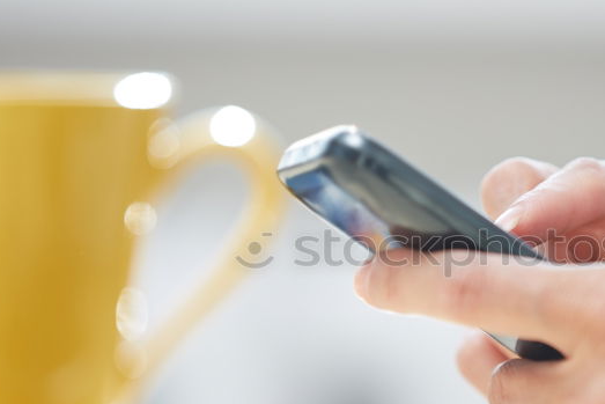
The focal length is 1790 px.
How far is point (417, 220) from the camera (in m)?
0.509
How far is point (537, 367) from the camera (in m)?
0.540
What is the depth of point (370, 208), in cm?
50.2
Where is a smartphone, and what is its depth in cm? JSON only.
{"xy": [392, 206], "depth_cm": 50.1}
